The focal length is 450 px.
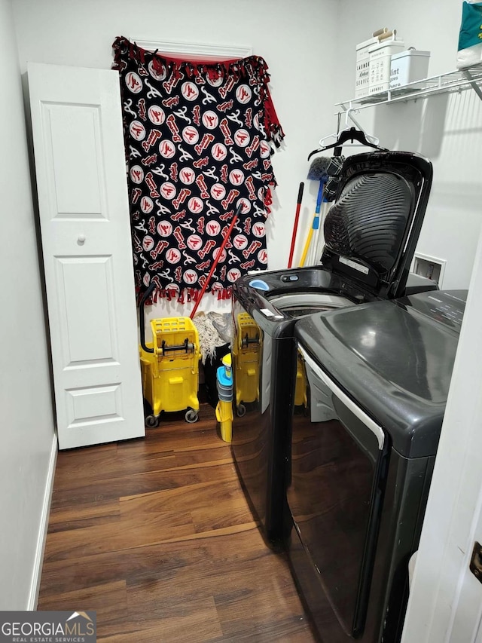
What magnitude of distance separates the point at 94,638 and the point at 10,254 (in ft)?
4.37

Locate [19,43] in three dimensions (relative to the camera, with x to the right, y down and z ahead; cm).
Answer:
(-115, -144, 236)

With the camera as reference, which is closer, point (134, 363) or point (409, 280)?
point (409, 280)

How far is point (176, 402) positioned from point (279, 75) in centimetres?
212

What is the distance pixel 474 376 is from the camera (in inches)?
21.8

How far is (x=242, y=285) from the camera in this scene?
1999 millimetres

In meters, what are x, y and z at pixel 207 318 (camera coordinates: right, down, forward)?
(-0.22, -0.02, 3.00)

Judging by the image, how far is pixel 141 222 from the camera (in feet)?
9.03

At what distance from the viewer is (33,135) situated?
2133 millimetres

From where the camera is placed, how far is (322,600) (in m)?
1.37

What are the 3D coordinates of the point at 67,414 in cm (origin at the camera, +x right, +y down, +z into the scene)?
(-94, 50, 246)

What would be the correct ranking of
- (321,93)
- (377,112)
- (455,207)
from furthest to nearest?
1. (321,93)
2. (377,112)
3. (455,207)

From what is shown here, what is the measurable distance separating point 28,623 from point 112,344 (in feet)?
4.41

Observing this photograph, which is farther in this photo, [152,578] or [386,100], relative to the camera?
[386,100]

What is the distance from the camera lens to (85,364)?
2.44m

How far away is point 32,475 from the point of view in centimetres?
174

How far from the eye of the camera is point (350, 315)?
1381 mm

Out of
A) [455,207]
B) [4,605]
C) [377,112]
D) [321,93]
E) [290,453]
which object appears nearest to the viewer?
[4,605]

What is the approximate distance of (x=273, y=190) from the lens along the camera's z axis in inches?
119

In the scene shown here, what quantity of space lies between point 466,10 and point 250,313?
1179 millimetres

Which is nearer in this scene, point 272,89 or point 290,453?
point 290,453

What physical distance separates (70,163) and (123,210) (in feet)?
1.08

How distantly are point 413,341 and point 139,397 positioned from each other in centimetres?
174
